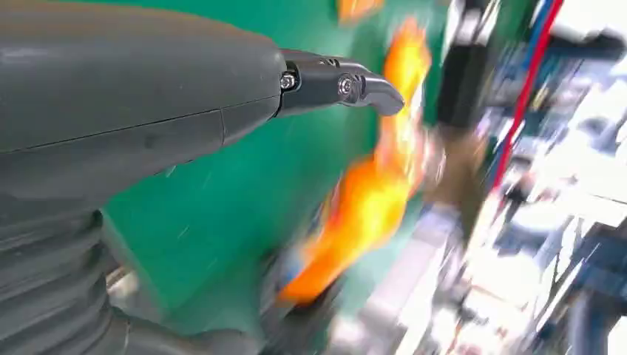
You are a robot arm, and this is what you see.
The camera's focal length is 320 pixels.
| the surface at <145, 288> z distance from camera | 305 mm |
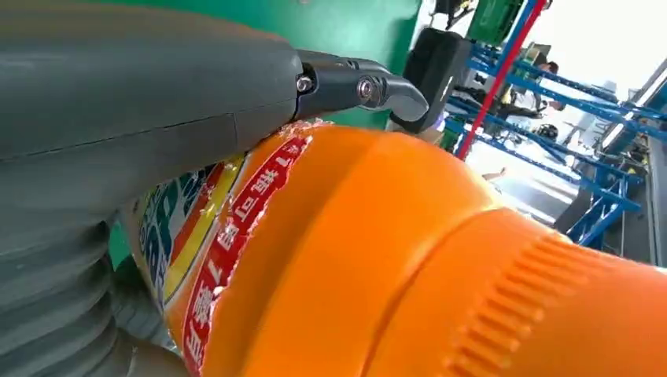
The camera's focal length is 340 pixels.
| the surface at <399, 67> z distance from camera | 835 mm |
